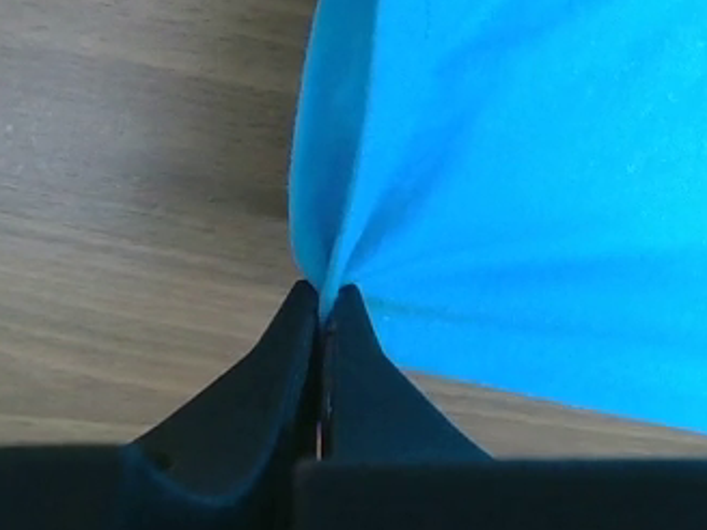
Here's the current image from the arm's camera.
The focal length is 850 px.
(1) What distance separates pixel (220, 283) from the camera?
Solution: About 19.2 centimeters from the camera.
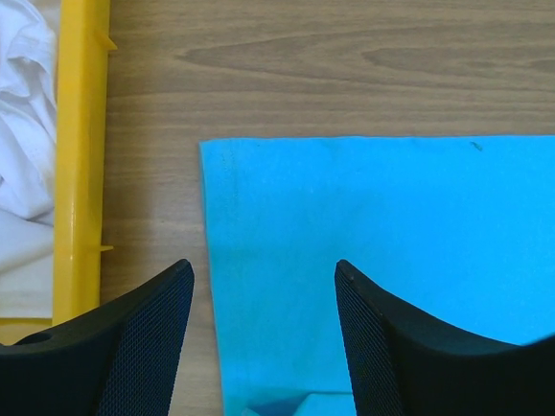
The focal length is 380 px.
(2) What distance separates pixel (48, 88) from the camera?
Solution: About 18.8 centimeters from the camera.
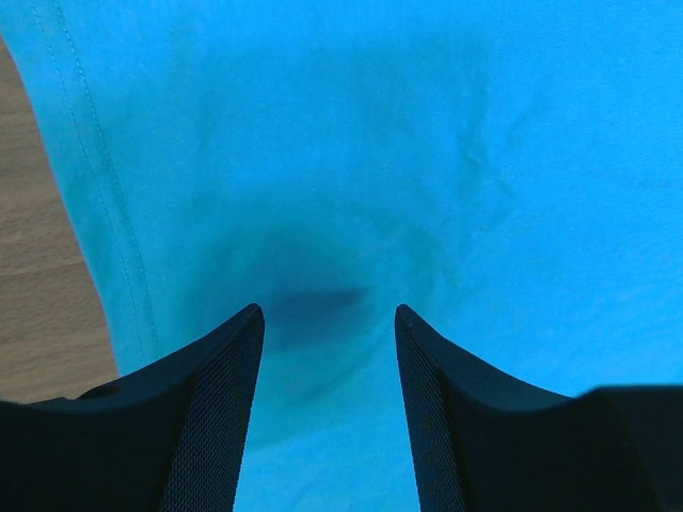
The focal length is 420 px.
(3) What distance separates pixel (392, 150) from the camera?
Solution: About 15.4 centimeters from the camera.
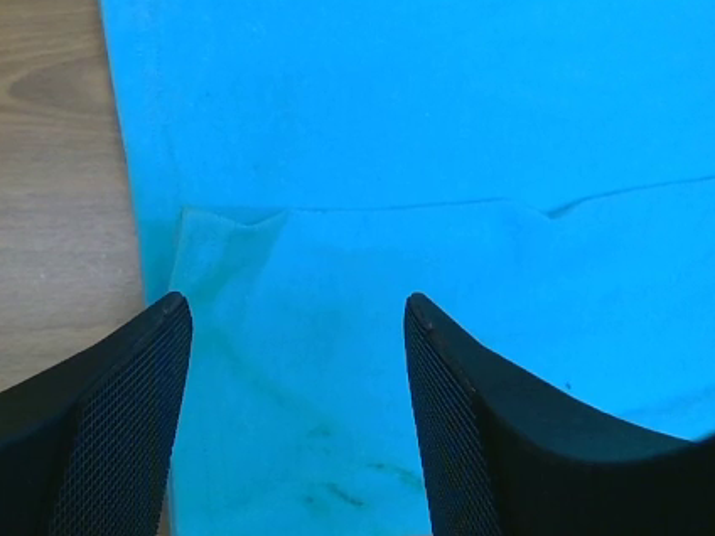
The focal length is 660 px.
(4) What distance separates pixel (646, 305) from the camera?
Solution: About 29.7 centimeters from the camera.
